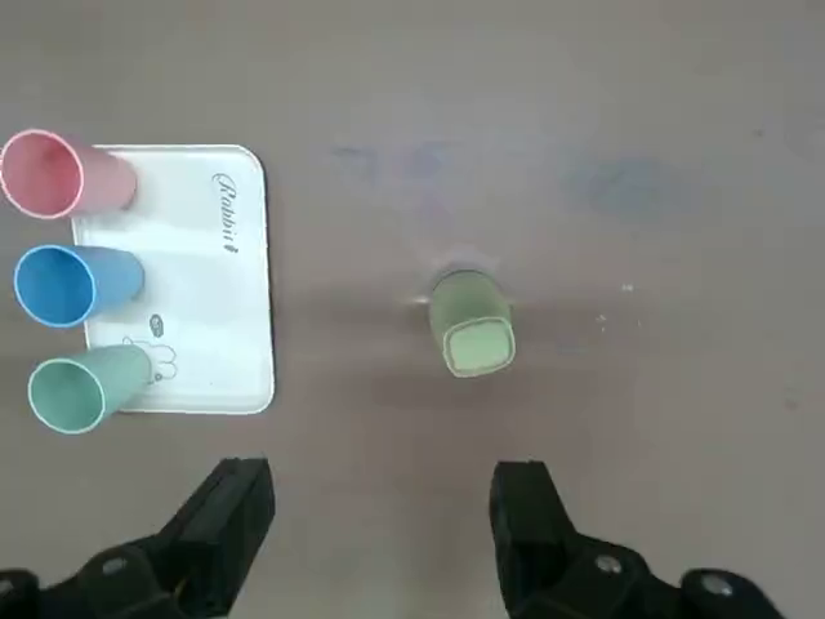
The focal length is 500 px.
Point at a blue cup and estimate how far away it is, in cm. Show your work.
Location: (58, 285)
Endpoints: (78, 245), (78, 324)
Apparent size = 324 - 245 = 79 px
Physical size ≈ 7.8 cm
Depth = focal length × physical size / apparent size = 500 × 7.8 / 79 = 49.4 cm
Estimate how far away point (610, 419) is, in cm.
58.3
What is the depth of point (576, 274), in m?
0.551
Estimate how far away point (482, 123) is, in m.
0.524
